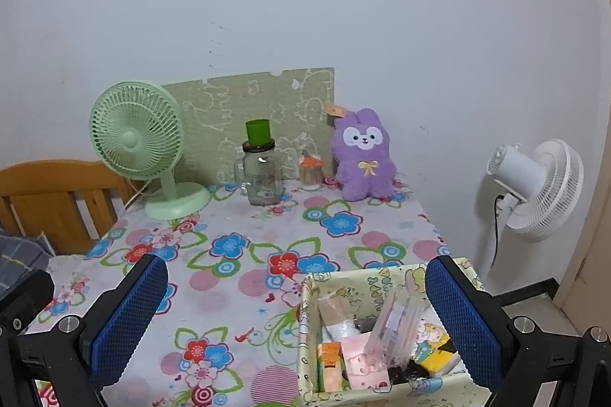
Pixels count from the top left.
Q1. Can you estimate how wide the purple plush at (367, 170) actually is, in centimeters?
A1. 12.2 cm

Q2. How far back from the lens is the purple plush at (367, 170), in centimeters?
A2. 66.3 cm

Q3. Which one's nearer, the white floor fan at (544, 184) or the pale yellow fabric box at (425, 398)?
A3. The pale yellow fabric box

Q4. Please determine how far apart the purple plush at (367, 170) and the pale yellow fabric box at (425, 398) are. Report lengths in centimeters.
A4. 51.2 cm

